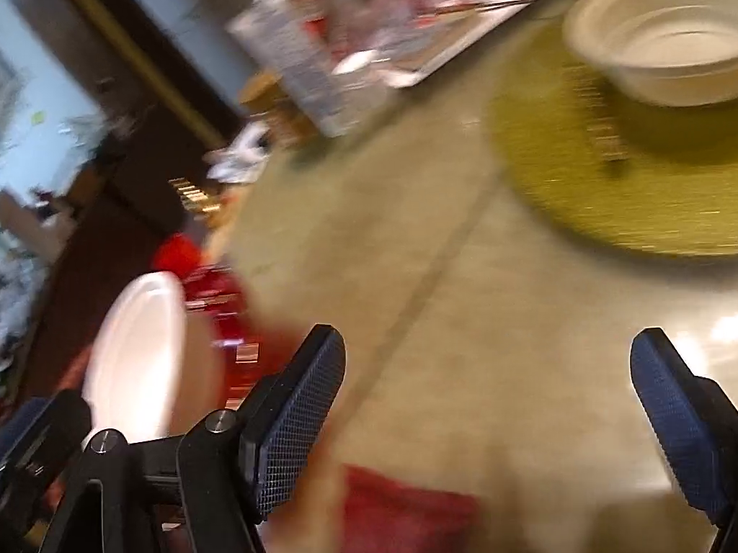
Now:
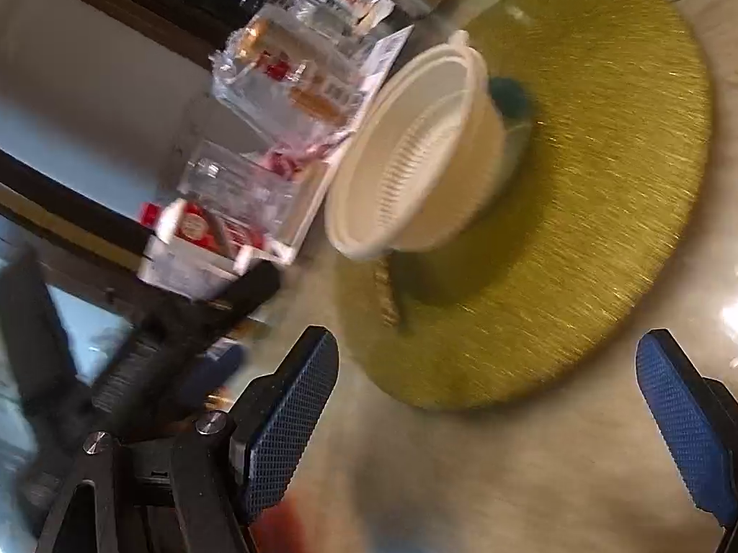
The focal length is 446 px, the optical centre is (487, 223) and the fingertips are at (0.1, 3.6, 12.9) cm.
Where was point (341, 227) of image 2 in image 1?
[592, 34]
